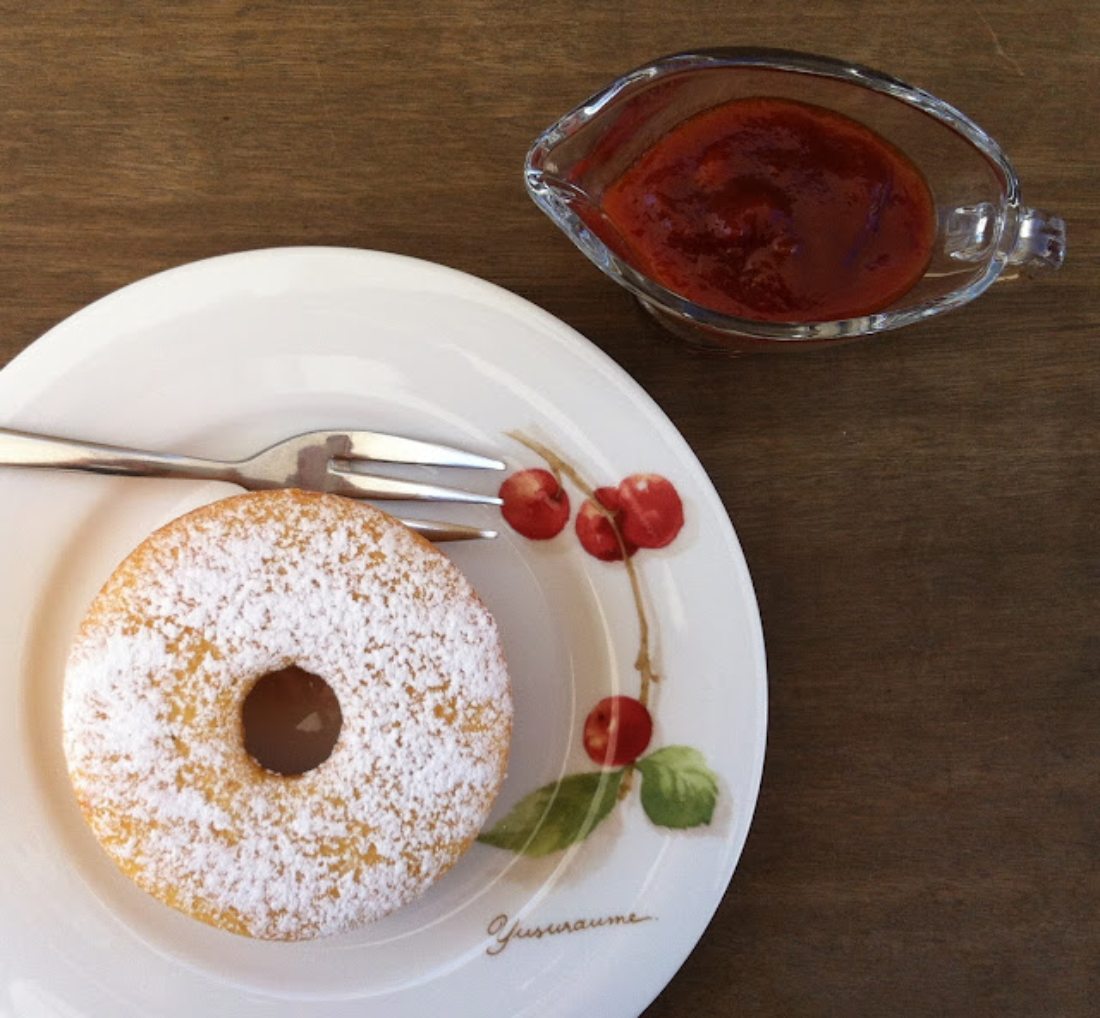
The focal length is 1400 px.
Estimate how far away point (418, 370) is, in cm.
29.6
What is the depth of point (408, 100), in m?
0.309
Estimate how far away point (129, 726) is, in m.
0.272
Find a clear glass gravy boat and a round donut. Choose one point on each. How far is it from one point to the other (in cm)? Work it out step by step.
Clear glass gravy boat: pixel (831, 85), depth ≈ 27.8 cm
Round donut: pixel (255, 631), depth ≈ 27.4 cm
Offset in the image plane ≈ 15.7 cm
Depth offset = 27.8 - 27.4 = 0.4 cm
Total distance = √(offset in the image plane² + depth offset²) = √(15.7² + 0.4²) = 15.7 cm
